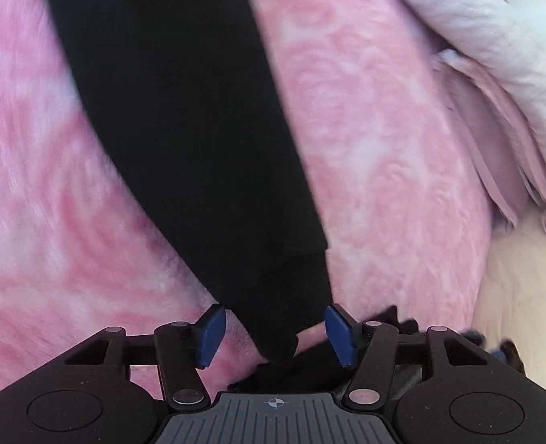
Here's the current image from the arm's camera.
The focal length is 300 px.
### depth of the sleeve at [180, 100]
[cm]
15.5 cm

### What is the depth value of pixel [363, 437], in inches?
1.7 in

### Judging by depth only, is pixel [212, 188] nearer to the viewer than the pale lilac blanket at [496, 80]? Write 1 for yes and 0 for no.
1

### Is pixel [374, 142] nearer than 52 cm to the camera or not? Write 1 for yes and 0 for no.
1

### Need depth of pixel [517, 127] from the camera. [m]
0.406 m

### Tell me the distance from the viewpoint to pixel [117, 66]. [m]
0.138 m

